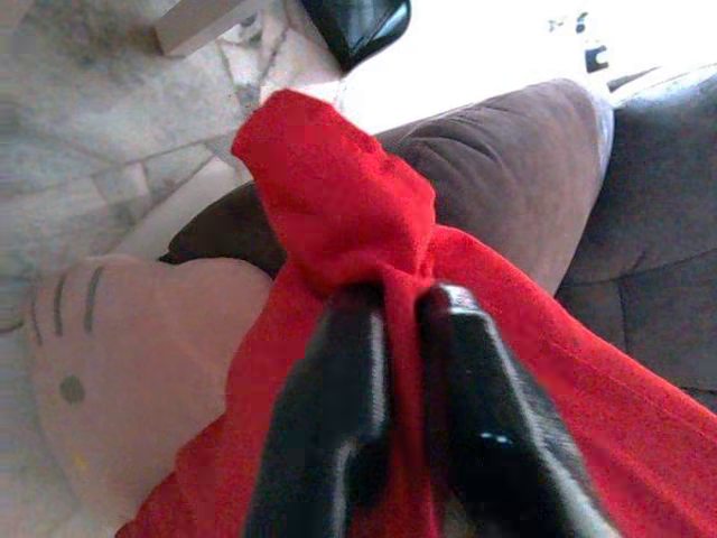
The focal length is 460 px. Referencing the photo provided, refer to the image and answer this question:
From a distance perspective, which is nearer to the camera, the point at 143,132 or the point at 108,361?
the point at 108,361

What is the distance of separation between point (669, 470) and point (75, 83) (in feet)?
2.565

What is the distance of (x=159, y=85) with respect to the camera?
727mm

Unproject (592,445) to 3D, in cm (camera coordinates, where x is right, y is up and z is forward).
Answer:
(4.8, -3.7, 9.3)

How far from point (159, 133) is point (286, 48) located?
35.2 centimetres

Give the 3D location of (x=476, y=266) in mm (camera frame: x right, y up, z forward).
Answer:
(32, 1, 125)

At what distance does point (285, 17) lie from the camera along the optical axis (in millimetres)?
921

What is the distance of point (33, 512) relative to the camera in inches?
23.21

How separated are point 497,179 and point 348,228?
0.885 feet

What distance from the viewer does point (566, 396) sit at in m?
0.099

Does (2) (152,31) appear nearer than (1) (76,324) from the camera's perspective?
No

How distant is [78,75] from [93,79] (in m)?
0.019

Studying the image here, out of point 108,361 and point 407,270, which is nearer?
point 407,270

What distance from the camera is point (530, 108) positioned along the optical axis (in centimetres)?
43.1

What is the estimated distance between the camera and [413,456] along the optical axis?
0.223 feet

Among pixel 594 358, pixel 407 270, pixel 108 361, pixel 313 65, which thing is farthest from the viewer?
pixel 313 65

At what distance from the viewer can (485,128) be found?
1.167 ft

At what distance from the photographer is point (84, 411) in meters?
0.491

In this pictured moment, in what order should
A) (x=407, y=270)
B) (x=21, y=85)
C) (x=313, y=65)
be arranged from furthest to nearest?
(x=313, y=65), (x=21, y=85), (x=407, y=270)

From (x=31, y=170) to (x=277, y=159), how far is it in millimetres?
661

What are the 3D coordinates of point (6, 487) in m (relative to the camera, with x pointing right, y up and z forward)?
(-0.447, -0.273, 0.569)

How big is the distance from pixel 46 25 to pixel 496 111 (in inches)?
24.55

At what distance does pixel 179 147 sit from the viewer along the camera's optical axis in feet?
2.459
